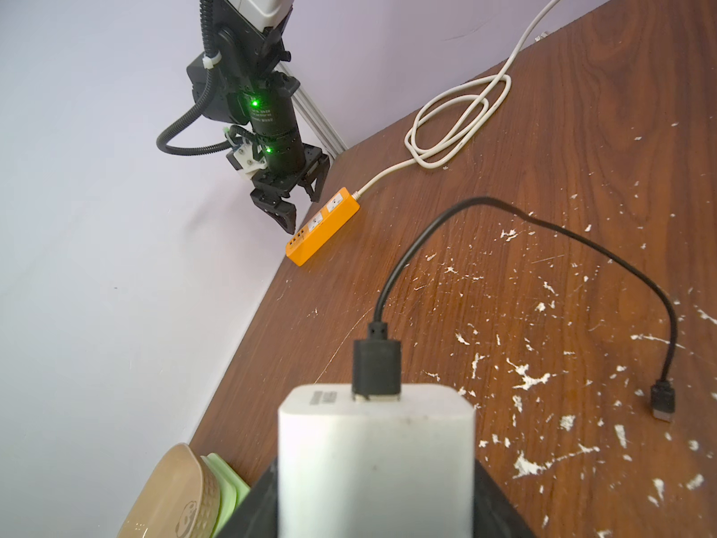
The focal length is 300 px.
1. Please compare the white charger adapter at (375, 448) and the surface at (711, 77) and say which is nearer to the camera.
white charger adapter at (375, 448)
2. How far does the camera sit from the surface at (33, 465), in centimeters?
39.7
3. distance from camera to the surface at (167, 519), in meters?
0.344
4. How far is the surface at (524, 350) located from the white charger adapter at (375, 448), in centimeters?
21.6
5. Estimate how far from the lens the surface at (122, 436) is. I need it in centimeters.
46.0
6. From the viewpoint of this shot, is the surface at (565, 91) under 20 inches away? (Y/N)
Y.
